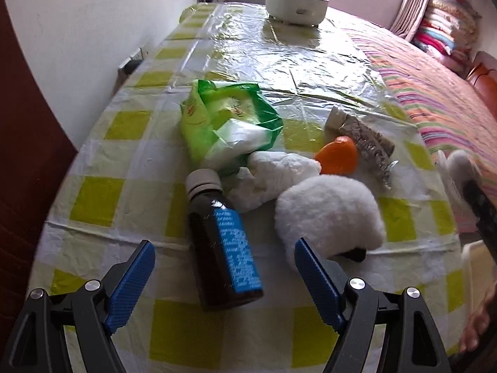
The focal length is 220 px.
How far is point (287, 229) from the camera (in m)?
0.153
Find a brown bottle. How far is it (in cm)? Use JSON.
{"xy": [221, 243], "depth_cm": 13.3}
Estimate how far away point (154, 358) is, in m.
0.121
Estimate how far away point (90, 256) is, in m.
0.163
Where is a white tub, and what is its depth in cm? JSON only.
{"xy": [295, 4], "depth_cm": 45.9}
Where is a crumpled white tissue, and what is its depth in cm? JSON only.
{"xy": [278, 174], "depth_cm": 17.6}
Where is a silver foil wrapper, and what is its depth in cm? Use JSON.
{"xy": [371, 145], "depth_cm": 21.9}
